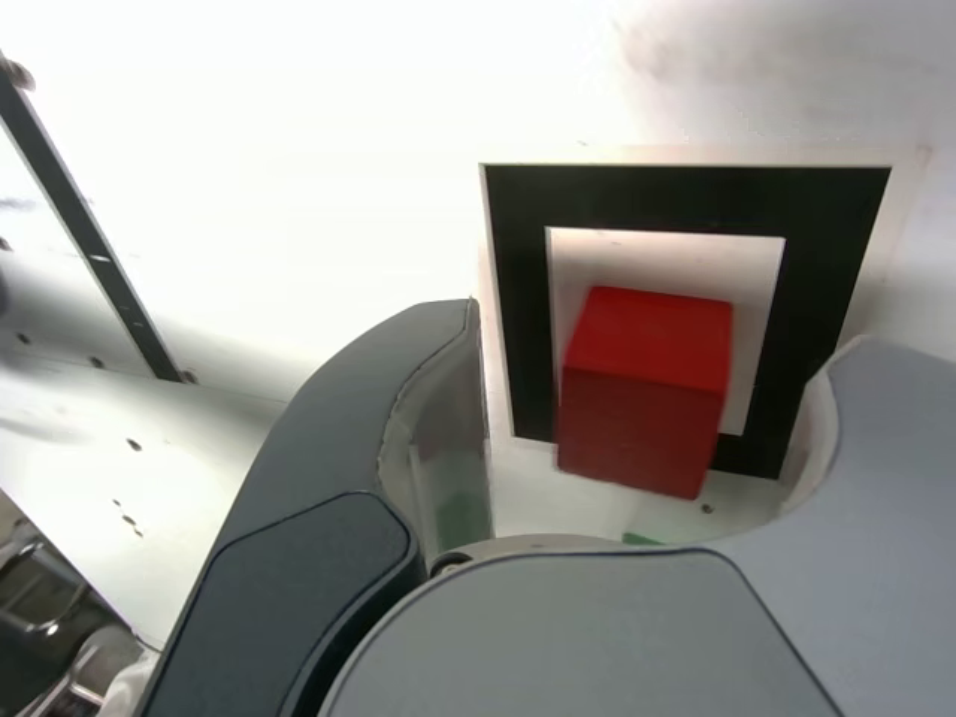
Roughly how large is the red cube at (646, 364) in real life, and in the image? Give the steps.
Actual size ~ 5.4 cm
Edge pixels: (623, 482), (661, 295)
Size in pixels = sqrt((661 - 623)**2 + (482 - 295)**2) = 191 px
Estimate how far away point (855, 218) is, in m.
0.138
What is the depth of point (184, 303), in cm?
24.8
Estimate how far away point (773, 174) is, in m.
0.138
